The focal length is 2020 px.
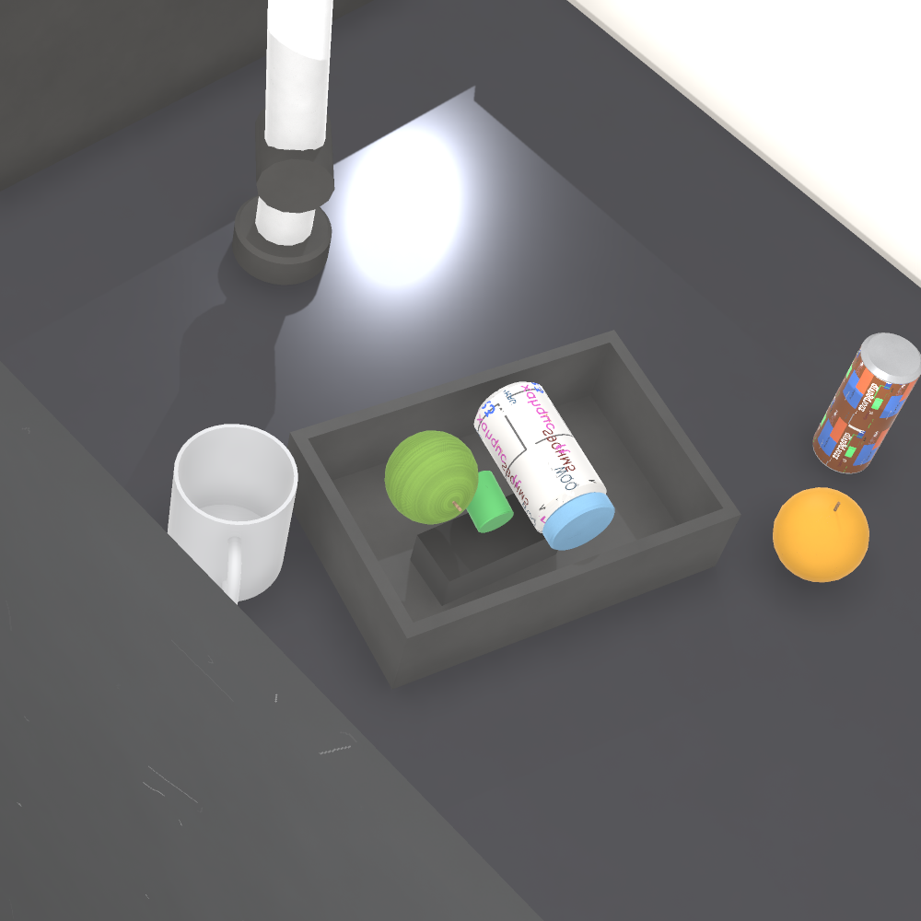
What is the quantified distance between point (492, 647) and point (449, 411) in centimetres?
20.2

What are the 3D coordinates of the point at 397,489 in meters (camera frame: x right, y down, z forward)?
(-0.048, 0.022, 1.520)

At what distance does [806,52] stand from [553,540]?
592mm

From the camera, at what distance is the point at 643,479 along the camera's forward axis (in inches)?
66.41

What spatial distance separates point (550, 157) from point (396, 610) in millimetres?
586

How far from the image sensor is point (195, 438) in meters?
1.504

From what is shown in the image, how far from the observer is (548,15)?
2015 mm

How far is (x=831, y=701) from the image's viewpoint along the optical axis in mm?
1593

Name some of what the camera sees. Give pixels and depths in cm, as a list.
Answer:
- can (867, 402): 165.4 cm
- block (476, 553): 157.0 cm

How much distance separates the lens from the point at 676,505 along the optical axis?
165.6 cm

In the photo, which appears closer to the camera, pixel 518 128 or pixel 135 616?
pixel 135 616

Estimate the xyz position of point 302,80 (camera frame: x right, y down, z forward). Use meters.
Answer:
(-0.123, -0.297, 1.574)

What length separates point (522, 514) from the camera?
160.0 centimetres

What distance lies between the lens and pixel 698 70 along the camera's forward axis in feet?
6.490

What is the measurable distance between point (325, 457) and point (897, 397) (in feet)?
1.536

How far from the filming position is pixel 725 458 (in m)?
1.720

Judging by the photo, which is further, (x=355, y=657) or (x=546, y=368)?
(x=546, y=368)

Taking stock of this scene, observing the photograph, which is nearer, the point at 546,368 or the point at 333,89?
the point at 546,368
